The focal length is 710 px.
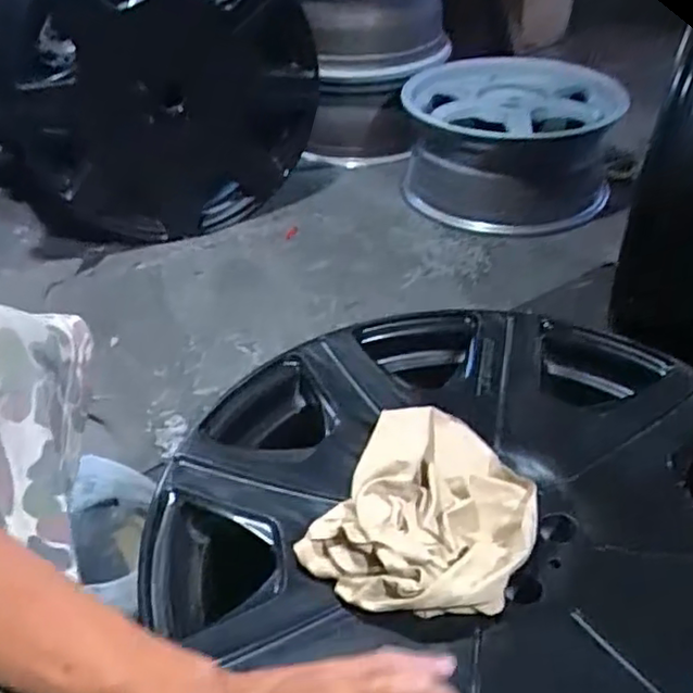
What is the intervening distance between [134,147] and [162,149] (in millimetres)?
63

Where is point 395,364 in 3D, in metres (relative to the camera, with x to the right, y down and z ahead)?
(0.055, 0.020, 0.788)

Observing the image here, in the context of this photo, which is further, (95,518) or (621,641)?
(95,518)

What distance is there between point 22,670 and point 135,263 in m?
1.10

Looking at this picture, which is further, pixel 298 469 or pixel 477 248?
pixel 477 248

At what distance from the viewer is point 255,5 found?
1.42 meters

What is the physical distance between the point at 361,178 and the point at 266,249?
1.237 ft

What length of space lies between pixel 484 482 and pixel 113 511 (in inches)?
17.83

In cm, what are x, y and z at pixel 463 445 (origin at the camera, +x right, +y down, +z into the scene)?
(10.7, 9.1, 65.5)

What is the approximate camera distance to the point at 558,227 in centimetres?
145.6

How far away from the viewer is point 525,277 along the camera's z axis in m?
1.35

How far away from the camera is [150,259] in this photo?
4.573 ft

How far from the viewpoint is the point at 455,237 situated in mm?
1427

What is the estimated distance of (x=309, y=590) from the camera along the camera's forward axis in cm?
53.2

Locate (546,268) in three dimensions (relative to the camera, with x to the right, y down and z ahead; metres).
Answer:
(0.378, -0.147, 1.348)

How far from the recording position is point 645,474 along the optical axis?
0.61m

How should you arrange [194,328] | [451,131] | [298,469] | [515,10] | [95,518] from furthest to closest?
[515,10] → [451,131] → [194,328] → [95,518] → [298,469]

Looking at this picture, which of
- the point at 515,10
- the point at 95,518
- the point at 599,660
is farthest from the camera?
the point at 515,10

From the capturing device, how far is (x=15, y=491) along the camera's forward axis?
0.42 metres

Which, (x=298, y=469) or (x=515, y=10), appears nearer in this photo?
(x=298, y=469)

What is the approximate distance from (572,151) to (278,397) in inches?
36.99

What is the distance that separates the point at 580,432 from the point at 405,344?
0.21 meters

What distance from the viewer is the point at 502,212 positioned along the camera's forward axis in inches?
57.14
